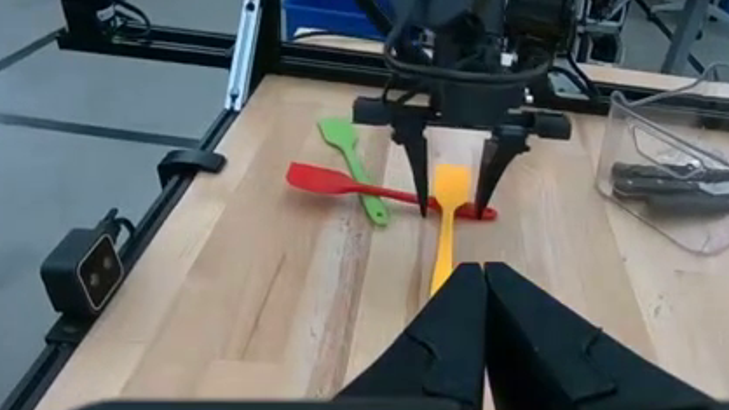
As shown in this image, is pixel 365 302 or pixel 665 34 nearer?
pixel 365 302

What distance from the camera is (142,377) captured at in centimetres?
39.4

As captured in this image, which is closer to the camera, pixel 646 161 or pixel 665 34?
pixel 646 161

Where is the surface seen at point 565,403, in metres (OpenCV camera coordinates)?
(0.022, 0.021, 0.059)

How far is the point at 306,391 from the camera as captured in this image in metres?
0.390

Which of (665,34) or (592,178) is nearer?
(592,178)

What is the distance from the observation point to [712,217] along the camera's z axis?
0.560 metres

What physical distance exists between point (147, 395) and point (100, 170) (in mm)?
1797

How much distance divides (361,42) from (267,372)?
590 millimetres

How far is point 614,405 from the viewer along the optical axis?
2.12 inches

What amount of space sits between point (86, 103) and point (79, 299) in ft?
7.187

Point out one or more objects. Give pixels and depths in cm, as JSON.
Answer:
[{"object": "red spatula", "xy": [361, 189], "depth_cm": 55.1}, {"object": "green spatula", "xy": [339, 145], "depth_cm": 63.6}]

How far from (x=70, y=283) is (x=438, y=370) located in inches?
15.67

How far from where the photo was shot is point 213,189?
1.855 feet

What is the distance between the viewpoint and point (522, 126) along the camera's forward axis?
0.462 meters

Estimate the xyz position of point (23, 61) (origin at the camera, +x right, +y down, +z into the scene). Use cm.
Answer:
(-148.0, -62.8, 259.5)

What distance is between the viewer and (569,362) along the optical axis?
0.211 feet

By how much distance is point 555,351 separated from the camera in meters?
0.067
